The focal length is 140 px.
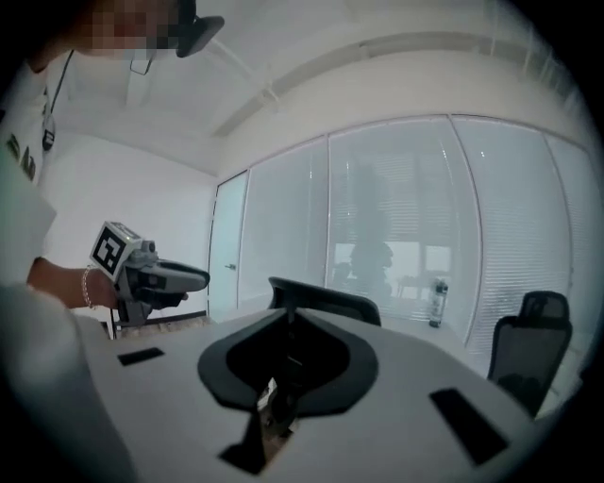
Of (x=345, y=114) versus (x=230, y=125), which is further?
(x=230, y=125)

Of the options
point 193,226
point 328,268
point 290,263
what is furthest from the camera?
point 193,226

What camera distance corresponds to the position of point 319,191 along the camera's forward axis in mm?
1172

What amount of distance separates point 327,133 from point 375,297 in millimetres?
1463

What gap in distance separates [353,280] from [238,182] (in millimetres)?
1980

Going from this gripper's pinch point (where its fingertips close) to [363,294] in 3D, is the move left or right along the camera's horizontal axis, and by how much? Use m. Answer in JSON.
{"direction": "right", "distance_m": 0.460}

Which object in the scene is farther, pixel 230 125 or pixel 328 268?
pixel 230 125

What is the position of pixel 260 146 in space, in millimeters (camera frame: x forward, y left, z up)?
(1698, 500, 1282)

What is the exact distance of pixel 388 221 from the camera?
854 mm

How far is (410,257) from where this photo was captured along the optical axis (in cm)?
75.8

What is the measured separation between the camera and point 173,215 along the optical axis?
183.8cm

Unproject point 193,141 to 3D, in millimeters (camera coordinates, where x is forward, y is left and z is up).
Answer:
(1985, 1943, 1874)

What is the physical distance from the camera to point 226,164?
2195mm

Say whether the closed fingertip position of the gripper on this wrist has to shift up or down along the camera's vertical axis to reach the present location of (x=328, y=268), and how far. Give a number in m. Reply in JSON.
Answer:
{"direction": "down", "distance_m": 0.158}

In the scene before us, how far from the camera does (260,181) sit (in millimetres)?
1629

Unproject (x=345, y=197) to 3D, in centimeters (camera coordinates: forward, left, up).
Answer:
(103.9, -37.0, 33.3)

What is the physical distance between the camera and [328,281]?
3.439 ft

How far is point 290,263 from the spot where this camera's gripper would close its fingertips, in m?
1.171

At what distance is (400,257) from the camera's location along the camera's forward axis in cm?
79.1

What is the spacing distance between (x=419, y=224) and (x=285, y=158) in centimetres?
140.0

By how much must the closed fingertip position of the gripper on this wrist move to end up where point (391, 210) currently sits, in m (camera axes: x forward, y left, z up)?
(0.741, -0.635, 0.255)

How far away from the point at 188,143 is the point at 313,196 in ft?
8.733

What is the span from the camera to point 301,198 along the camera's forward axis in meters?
1.269

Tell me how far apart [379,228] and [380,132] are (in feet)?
2.672

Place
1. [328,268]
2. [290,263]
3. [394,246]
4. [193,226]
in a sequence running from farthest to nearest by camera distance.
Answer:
[193,226] → [290,263] → [328,268] → [394,246]

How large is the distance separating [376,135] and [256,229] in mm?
1488
